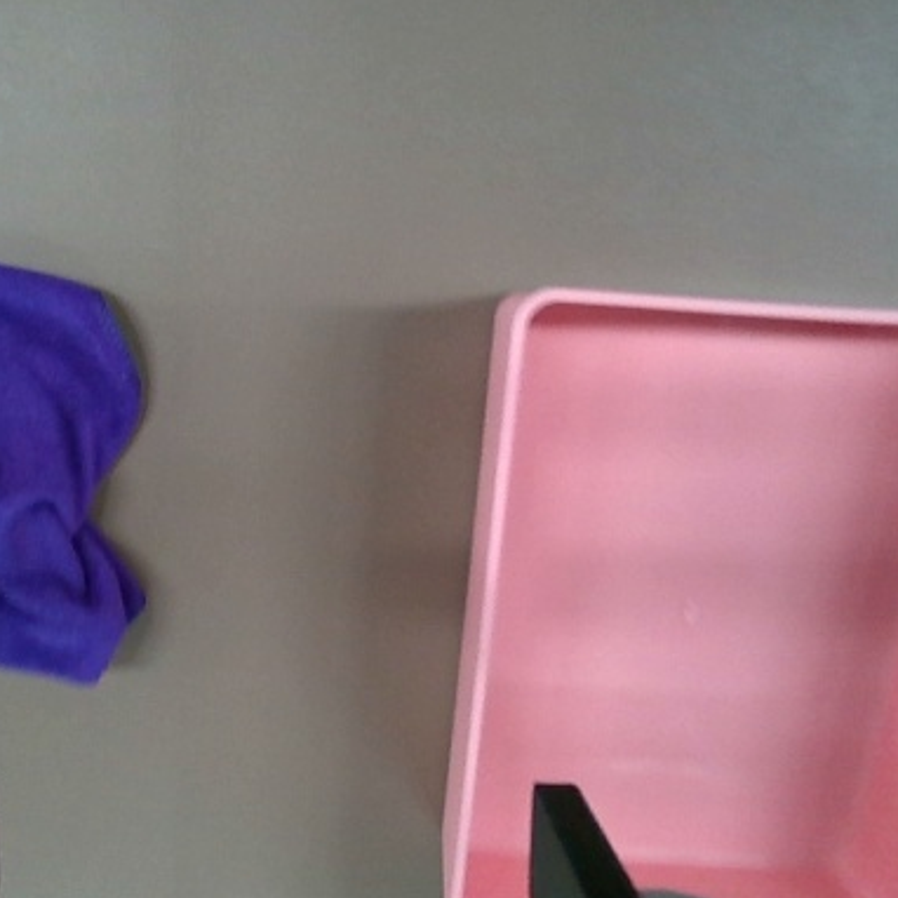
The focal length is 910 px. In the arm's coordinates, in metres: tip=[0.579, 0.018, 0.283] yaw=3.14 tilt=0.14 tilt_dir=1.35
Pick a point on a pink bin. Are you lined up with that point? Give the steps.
Pink bin: at (774, 593)
Spot straight below the gripper: (321, 447)
Gap right in the image ≈ 0.225 m
Gap up in the image ≈ -0.078 m
Image right, in the arm's axes = (cos(yaw), sin(yaw)) = (cos(3.14), sin(3.14)) = (-1.000, 0.002)
Image up, in the arm's axes = (-sin(yaw), cos(yaw)) = (-0.002, -1.000)
Move = gap right × image right + gap up × image up = 0.225 × (-1.000, 0.002) + (-0.078) × (-0.002, -1.000) = (-0.225, 0.078) m
Goal = tip + move = (0.579, 0.018) + (-0.225, 0.078) = (0.354, 0.096) m
Distance to move = √((-0.225)² + 0.078²) = 0.238 m
Lined up (within 0.02 m)? 0.238 ≥ 0.02, so no
